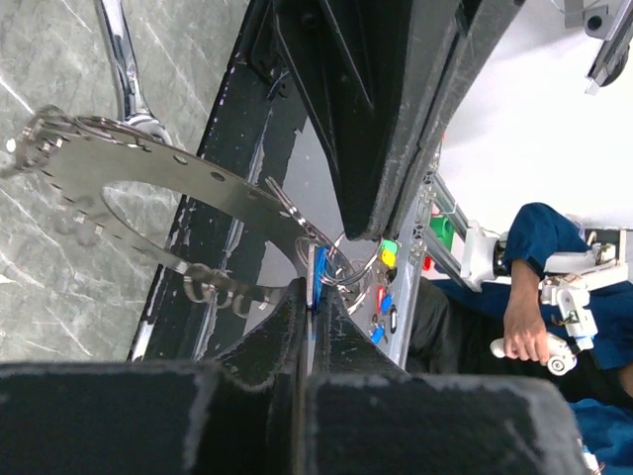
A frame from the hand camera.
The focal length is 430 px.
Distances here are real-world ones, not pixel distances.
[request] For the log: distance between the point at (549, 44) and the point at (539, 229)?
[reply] 49 centimetres
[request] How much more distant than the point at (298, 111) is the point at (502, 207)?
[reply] 169 centimetres
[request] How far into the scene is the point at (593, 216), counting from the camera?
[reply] 214 centimetres
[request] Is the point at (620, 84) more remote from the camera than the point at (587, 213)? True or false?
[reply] False
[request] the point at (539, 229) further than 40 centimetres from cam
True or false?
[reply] True
